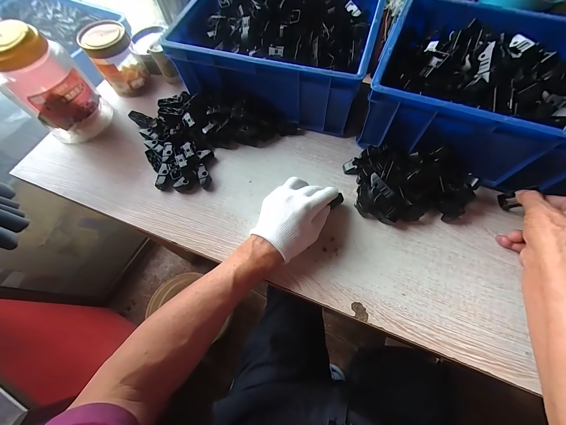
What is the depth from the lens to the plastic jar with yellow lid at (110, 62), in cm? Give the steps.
Edges: (87, 24), (141, 94)
Actual span across the view ≈ 17.7 cm
Span in pixels = √((141 − 87)² + (94 − 24)²) = 88 px
Focal length ≈ 240 px
Distance from the camera = focal length × actual span / span in pixels = 240 × 17.7 / 88 = 48.3 cm
